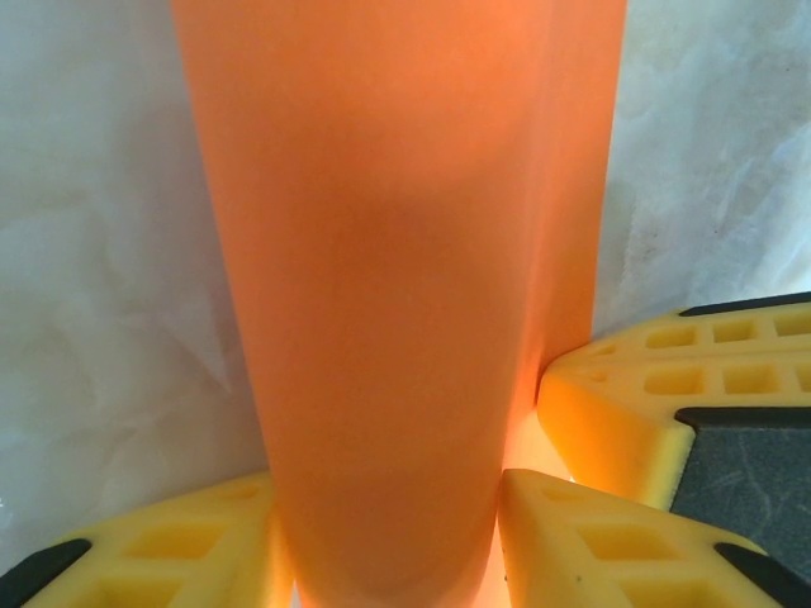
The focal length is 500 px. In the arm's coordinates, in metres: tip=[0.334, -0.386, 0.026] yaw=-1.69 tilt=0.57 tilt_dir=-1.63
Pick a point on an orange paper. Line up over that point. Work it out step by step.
Orange paper: pixel (403, 152)
Where the gripper would land: (401, 490)
Offset right in the image ≈ -0.006 m
Offset up in the image ≈ 0.063 m
Image right, in the arm's axes = (cos(yaw), sin(yaw)) = (cos(-1.69), sin(-1.69)) = (-0.119, -0.993)
Image up, in the arm's axes = (-sin(yaw), cos(yaw)) = (0.993, -0.119)
Move = offset right × image right + offset up × image up = -0.006 × (-0.119, -0.993) + 0.063 × (0.993, -0.119) = (0.063, -0.002) m
New position = tip + move = (0.334, -0.386) + (0.063, -0.002) = (0.397, -0.388) m
Distance to move = √(0.063² + (-0.002)²) = 0.063 m
Lined up already (within 0.02 m)? 0.063 ≥ 0.02, so no
